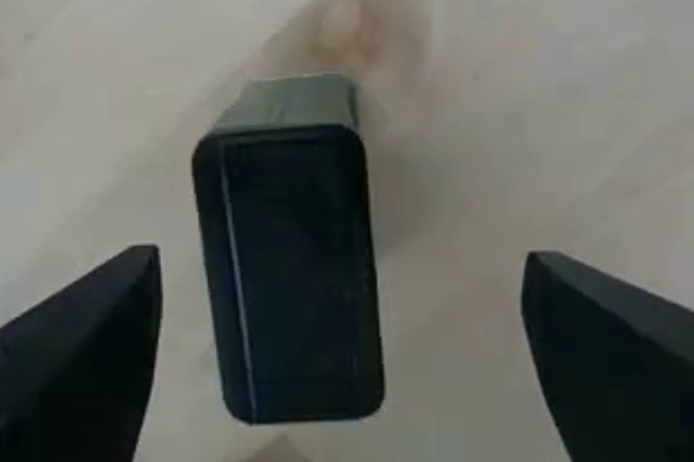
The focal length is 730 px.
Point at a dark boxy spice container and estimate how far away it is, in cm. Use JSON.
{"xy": [280, 159], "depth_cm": 13.0}
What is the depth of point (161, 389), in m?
0.233
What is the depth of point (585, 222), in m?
0.208
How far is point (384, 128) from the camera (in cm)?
20.7
